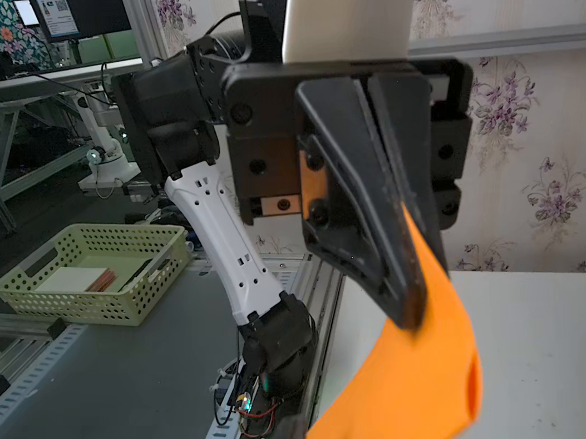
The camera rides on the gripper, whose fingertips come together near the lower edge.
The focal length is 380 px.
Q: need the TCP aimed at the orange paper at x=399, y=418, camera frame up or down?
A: up
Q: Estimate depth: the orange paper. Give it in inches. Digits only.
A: 3.1
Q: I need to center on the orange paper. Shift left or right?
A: right
